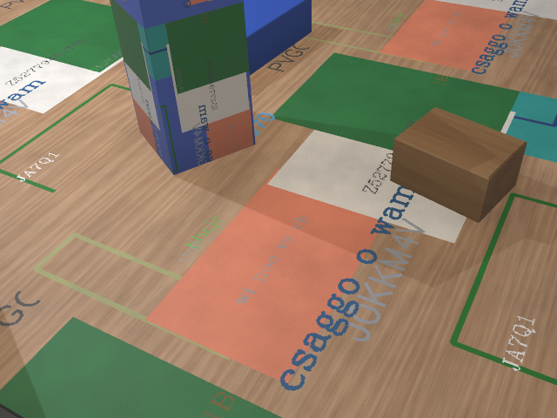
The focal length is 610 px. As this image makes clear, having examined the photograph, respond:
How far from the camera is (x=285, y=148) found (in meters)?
0.49

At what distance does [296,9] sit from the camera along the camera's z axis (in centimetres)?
60.3

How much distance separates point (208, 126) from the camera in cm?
45.8

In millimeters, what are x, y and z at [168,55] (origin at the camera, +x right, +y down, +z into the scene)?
(-74, -103, 408)

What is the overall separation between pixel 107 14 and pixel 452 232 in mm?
493

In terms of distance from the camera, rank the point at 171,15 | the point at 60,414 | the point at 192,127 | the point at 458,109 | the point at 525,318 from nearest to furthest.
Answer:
the point at 60,414, the point at 525,318, the point at 171,15, the point at 192,127, the point at 458,109

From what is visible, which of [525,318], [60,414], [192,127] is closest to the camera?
[60,414]

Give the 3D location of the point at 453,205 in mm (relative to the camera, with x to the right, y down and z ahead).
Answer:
(121, -2, 419)

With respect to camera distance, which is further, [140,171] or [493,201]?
[140,171]

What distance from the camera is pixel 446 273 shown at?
380mm

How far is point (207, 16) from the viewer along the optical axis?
0.41 meters

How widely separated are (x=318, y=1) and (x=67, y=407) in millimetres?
539

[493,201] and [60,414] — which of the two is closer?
[60,414]

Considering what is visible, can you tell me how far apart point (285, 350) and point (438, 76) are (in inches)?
13.12

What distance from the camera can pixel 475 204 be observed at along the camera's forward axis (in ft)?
1.33

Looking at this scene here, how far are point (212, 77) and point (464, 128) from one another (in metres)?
0.18

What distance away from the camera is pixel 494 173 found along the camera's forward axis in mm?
391

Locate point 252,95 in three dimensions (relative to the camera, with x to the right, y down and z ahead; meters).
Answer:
(-0.023, -0.103, 0.552)

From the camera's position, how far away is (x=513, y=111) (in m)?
0.51

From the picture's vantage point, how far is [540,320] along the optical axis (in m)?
0.35

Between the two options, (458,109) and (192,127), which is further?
(458,109)

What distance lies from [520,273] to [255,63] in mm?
319

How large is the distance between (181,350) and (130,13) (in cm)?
22.2
